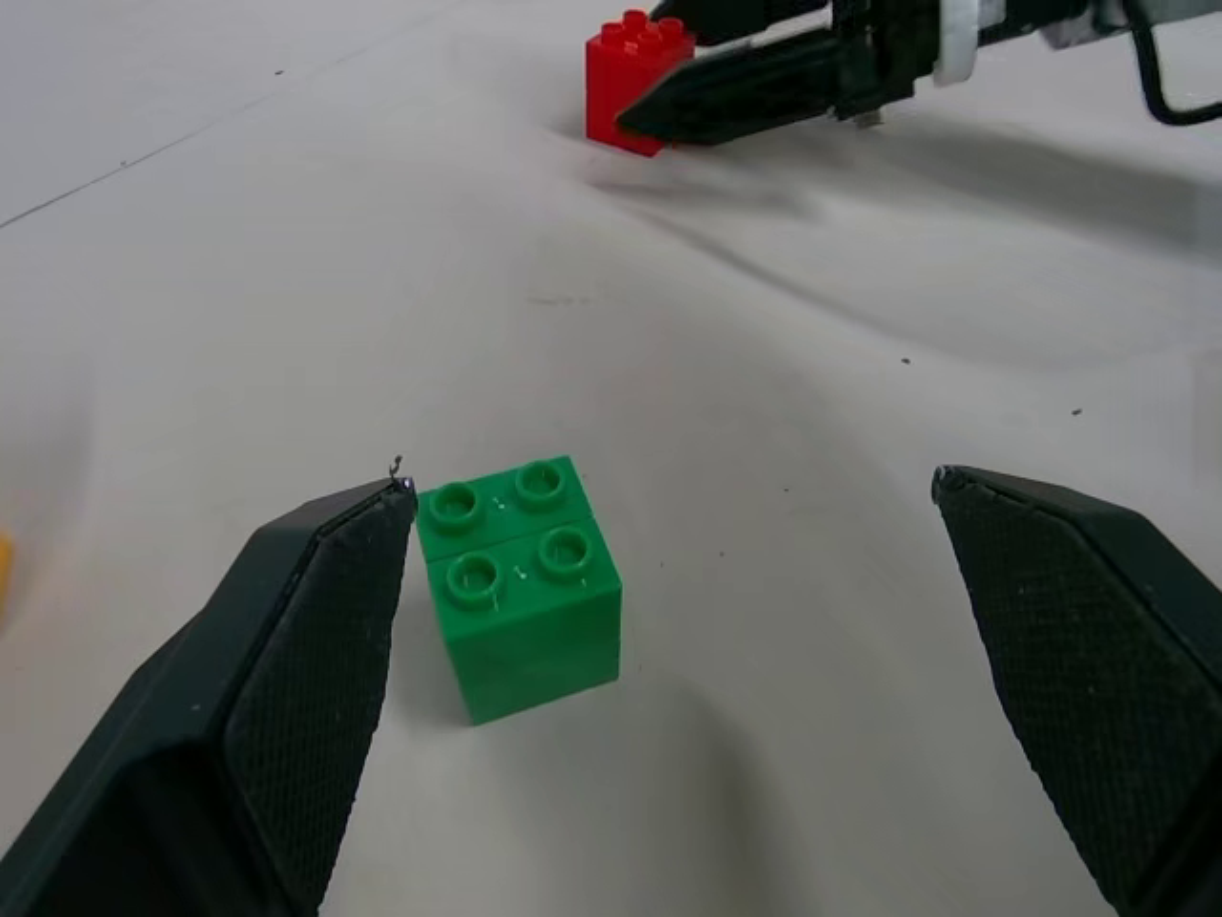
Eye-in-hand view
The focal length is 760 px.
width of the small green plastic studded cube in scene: 3 centimetres
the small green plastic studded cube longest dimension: 5 centimetres
